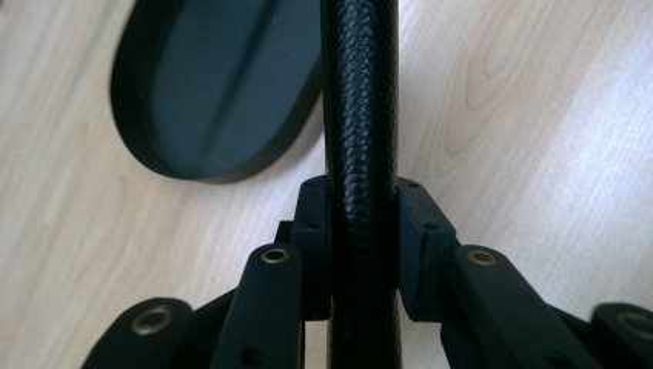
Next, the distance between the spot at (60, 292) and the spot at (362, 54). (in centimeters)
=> About 33.0cm.
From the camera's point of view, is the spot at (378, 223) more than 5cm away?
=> yes
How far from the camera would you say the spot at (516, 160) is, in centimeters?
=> Looks like 19.1cm.
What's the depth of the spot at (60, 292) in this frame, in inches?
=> 11.1in from the camera.
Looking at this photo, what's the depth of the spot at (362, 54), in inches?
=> 3.5in.
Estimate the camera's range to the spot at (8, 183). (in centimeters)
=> Approximately 31.2cm.
